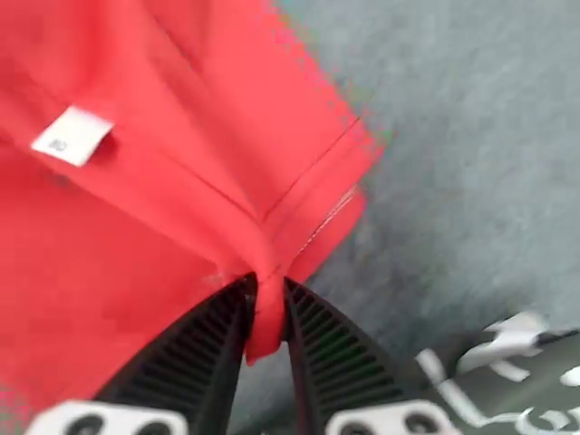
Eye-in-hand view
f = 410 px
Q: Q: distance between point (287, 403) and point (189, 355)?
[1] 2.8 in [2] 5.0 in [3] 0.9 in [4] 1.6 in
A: 2
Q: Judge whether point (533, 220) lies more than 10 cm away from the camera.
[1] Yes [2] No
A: 1
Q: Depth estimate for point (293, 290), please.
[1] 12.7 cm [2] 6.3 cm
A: 1
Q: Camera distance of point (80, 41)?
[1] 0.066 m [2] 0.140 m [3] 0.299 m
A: 2
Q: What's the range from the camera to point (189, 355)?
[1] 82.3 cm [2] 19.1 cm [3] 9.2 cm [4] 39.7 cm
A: 3
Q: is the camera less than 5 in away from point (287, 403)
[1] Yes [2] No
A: 2
